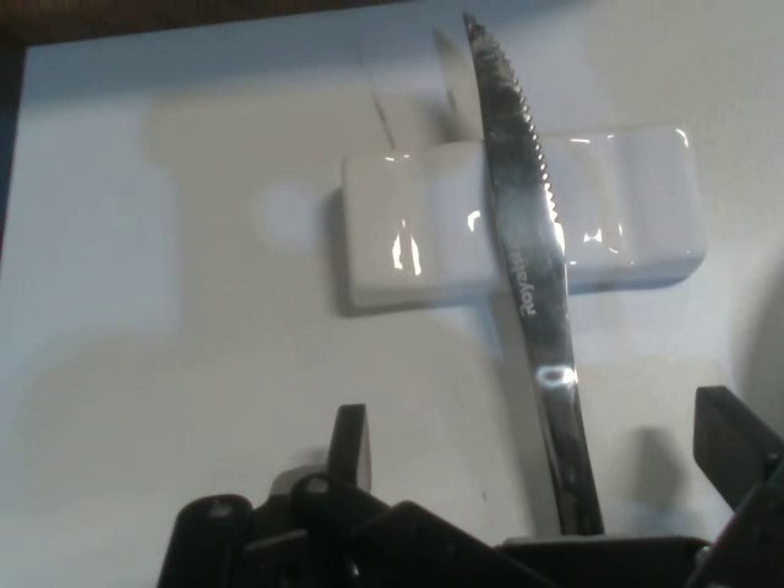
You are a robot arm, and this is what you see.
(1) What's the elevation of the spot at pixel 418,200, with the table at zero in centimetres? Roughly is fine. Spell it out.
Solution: two centimetres
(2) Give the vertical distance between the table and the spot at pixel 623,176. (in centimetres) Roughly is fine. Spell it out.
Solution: two centimetres
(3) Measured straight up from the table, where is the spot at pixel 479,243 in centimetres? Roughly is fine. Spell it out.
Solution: two centimetres
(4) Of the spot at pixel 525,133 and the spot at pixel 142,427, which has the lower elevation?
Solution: the spot at pixel 142,427
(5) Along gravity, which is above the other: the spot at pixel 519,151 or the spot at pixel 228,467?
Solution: the spot at pixel 519,151
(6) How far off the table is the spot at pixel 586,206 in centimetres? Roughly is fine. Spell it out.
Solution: two centimetres
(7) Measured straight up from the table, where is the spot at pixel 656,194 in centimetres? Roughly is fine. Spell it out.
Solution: two centimetres
